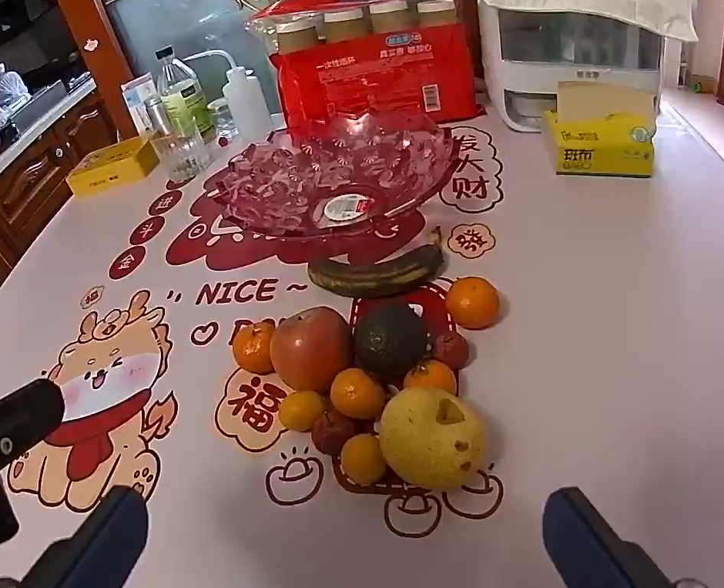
### Where in the image do you see the dark avocado, and how far from the camera (in inches)?
(x=390, y=341), 13.5 in

### Depth to the spot at pixel (x=5, y=412), please.
Roughly 4.2 in.

### From where this photo was taken, how far away is the dark banana?
Roughly 16.7 in.

### Between the spot at pixel (x=427, y=491) and the spot at pixel (x=106, y=442), how far is it?
Roughly 11.6 in.

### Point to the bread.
No bread visible.

### If I'm looking through this camera, how far away is the red apple?
Roughly 13.8 in.

